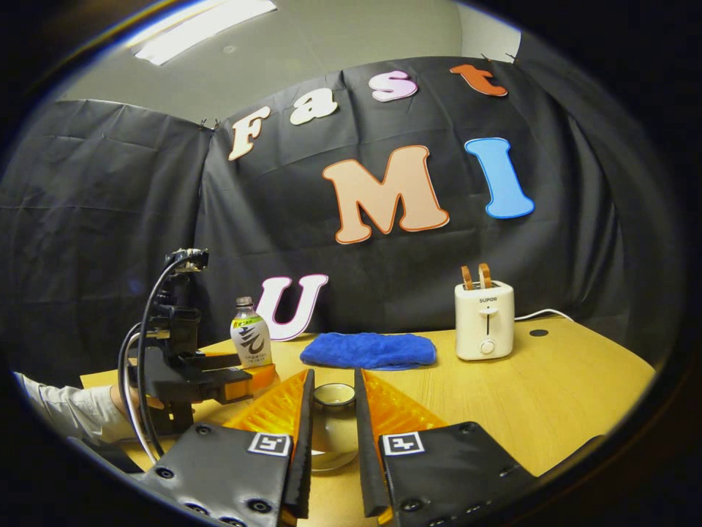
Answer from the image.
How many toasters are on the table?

One

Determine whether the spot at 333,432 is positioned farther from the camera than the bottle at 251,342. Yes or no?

No

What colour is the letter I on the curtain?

Blue

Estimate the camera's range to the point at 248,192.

Approximately 951 millimetres

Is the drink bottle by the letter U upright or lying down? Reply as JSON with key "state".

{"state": "upright"}

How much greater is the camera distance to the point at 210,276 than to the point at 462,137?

Approximately 358 millimetres

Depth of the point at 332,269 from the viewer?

Approximately 809 millimetres

